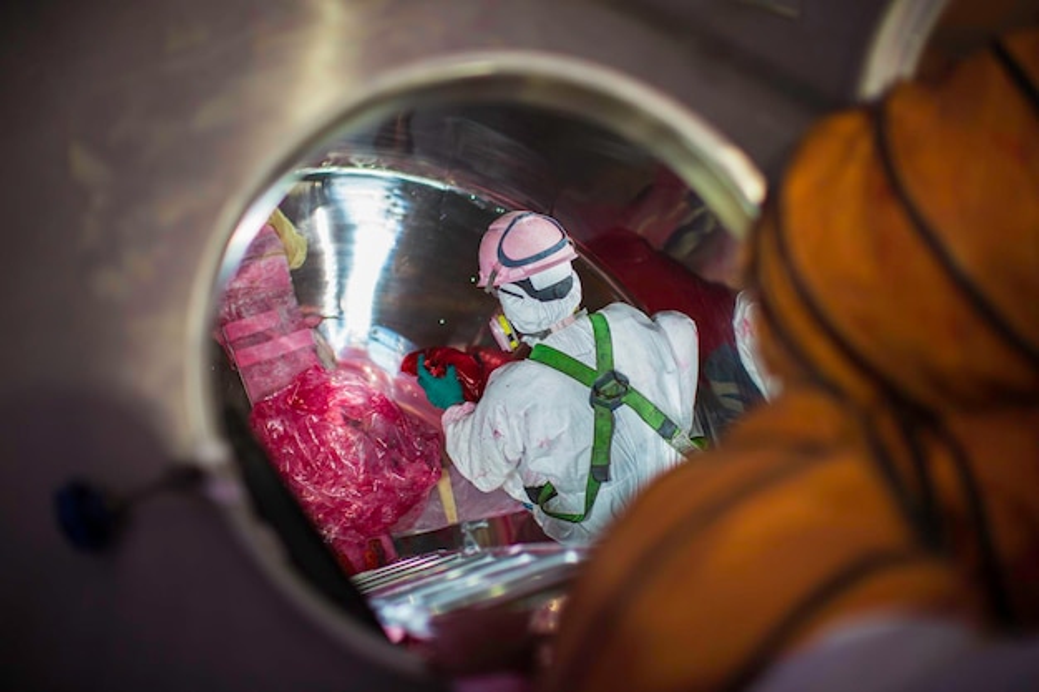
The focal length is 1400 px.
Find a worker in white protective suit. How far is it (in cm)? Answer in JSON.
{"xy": [568, 389], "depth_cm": 361.3}
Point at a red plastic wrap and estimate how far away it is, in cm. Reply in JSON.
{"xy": [347, 455], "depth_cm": 369.4}
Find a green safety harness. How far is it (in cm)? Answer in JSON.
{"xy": [604, 414], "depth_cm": 359.2}
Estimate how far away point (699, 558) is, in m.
2.07
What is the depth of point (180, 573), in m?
2.23
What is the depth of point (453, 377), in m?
3.81
